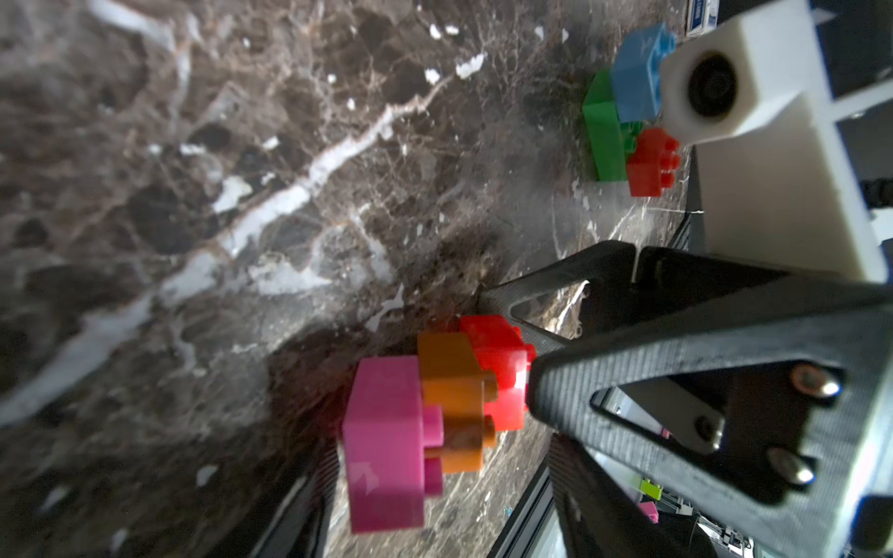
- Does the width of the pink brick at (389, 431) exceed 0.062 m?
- No
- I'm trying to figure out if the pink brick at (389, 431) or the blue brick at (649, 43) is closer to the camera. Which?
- The pink brick
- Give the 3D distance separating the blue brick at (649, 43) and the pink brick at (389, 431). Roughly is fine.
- About 0.22 m
